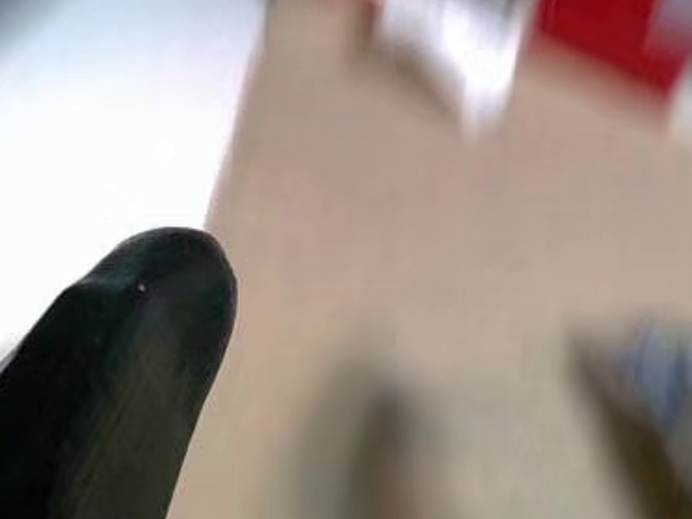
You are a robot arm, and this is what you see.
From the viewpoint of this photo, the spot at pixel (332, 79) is 0.33 metres away.
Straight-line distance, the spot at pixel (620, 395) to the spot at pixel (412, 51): 0.19 metres.
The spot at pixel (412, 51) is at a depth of 0.34 metres.
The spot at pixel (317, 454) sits 0.17 metres from the camera.
